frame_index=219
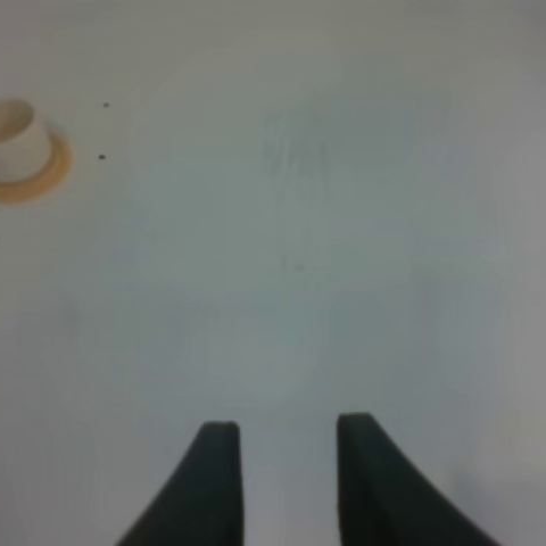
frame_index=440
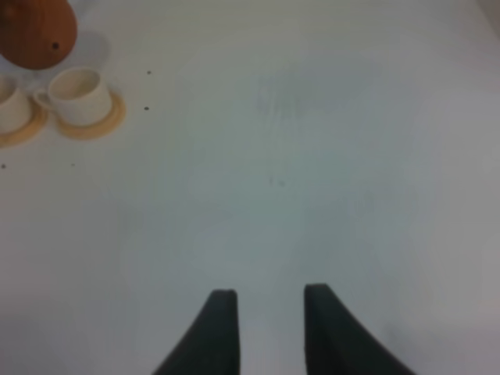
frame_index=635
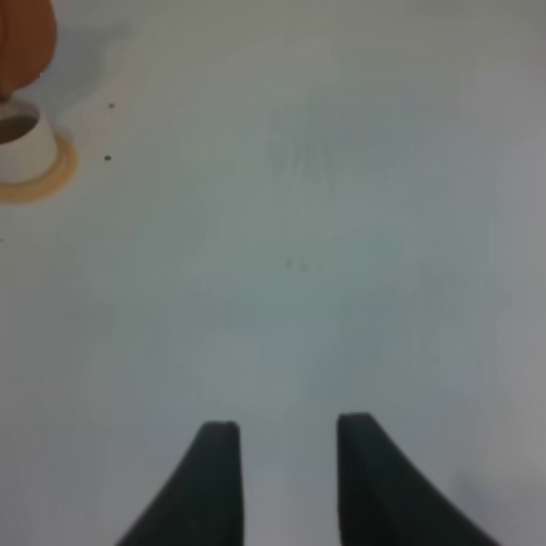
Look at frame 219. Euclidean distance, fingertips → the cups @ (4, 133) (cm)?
41.2
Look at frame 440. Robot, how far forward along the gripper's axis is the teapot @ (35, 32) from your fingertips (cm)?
38.4
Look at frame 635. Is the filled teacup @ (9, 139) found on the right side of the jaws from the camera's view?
No
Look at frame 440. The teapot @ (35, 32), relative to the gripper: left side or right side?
left
